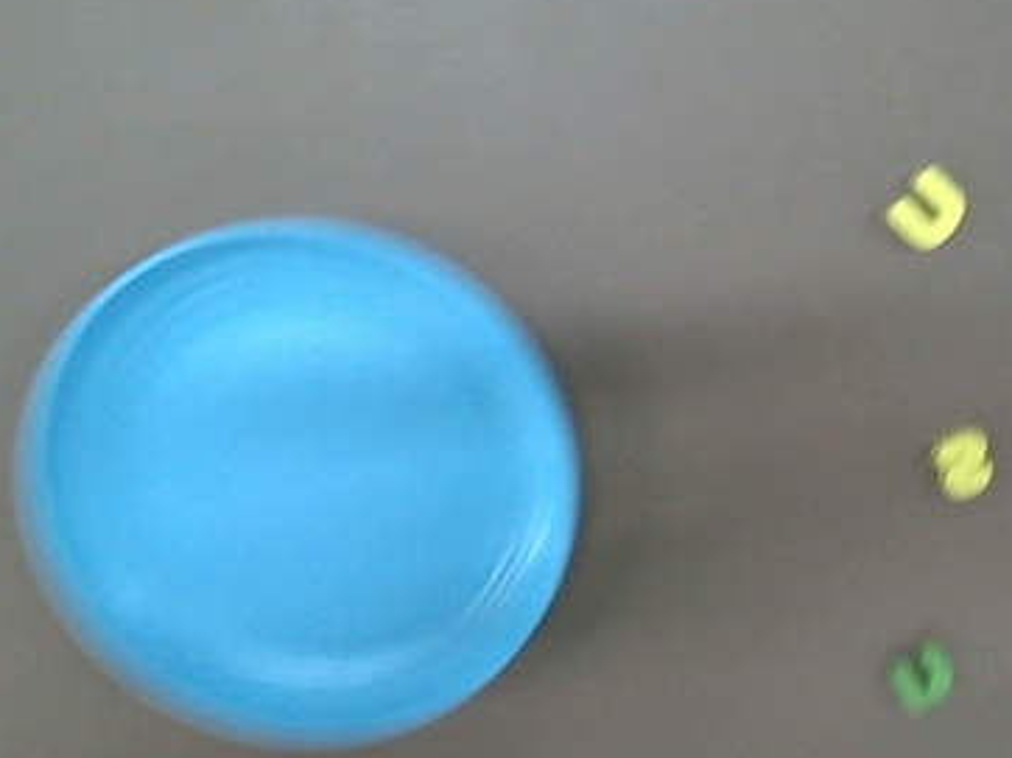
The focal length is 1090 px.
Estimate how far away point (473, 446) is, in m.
0.417
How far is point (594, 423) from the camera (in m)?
0.427
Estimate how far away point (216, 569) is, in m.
0.424
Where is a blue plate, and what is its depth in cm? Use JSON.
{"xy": [297, 460], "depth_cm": 41.4}
